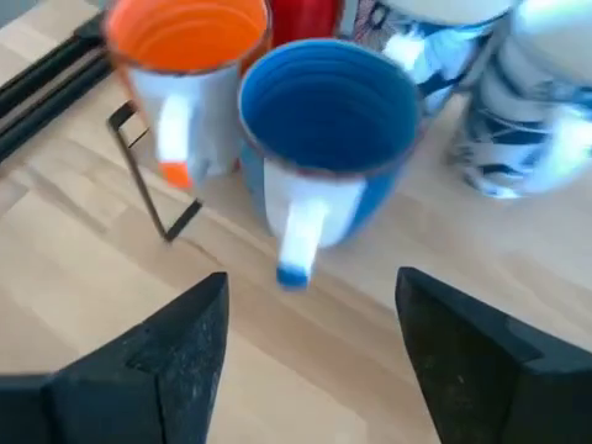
Input: From where this photo was taken, how far away is the spot at pixel (410, 181)?
Output: Estimated at 28.5 cm.
Input: Taking 10 cm as the threshold, is the spot at pixel (255, 65) beyond it from the camera?
Output: Yep.
Input: From where this photo was taken, how far away is the spot at pixel (336, 221)?
Output: 18.2 cm.
